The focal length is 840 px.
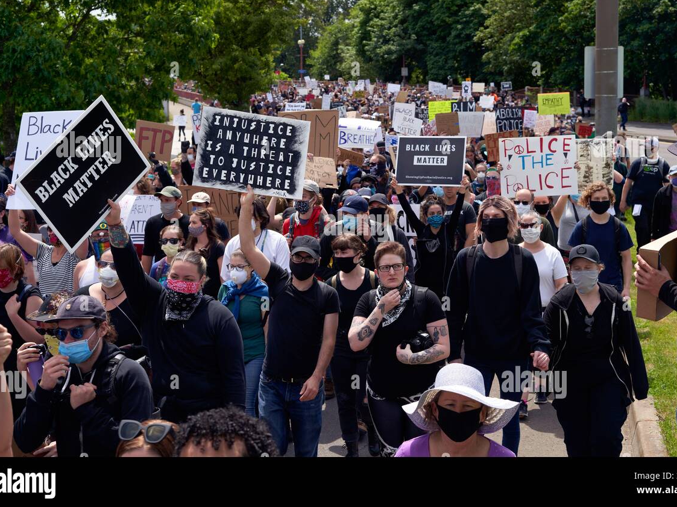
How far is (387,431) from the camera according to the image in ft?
17.8

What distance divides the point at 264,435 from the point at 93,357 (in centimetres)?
156

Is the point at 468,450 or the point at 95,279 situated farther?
the point at 95,279

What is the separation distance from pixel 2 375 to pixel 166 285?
1.37 m

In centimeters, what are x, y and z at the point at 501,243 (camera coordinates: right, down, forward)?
(116, -7, 596)

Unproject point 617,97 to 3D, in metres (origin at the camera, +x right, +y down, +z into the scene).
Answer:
(4.24, -2.37, 12.75)

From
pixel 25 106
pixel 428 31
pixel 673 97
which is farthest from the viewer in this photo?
pixel 428 31

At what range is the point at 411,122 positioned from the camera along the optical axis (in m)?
17.1

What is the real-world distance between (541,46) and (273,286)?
51.8m

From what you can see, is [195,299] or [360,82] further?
[360,82]

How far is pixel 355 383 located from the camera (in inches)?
251

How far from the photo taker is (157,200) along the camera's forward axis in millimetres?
9946

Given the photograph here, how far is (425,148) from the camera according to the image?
1035 centimetres

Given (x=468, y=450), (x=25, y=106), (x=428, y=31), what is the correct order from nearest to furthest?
1. (x=468, y=450)
2. (x=25, y=106)
3. (x=428, y=31)

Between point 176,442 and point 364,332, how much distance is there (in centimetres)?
242

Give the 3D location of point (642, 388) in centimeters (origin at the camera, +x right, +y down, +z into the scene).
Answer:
(192, 85, 526)

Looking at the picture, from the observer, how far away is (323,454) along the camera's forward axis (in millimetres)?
6765

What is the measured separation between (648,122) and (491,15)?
71.9 ft

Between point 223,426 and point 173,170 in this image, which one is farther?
point 173,170

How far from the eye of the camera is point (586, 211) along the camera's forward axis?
8.87 m

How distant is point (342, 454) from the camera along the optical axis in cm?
679

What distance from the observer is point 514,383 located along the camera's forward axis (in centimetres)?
587

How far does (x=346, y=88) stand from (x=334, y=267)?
6040cm
